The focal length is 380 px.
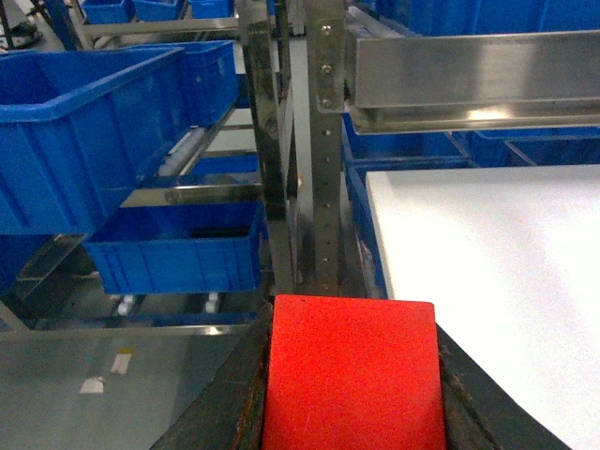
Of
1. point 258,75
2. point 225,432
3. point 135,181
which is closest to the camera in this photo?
point 225,432

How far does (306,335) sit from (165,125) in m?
0.758

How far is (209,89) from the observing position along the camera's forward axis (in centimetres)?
90.2

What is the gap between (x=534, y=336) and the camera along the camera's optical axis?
343mm

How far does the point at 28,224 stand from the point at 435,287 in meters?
0.515

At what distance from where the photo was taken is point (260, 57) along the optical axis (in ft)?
1.647

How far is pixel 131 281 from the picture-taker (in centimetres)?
97.7

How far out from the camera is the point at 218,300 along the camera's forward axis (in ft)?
3.249

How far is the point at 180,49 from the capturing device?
805 millimetres

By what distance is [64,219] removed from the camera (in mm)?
482

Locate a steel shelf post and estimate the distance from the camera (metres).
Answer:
[314, 142], 0.621 metres

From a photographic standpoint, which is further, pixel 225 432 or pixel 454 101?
pixel 454 101

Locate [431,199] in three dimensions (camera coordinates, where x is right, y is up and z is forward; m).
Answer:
(0.159, 0.045, 0.489)

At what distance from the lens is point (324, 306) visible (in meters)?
0.082

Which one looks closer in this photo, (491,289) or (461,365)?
(461,365)

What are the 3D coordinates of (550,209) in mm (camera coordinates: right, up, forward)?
(301, 30, 468)

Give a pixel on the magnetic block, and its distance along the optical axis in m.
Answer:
(351, 375), 0.076 m

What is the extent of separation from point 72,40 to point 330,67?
3.345 feet
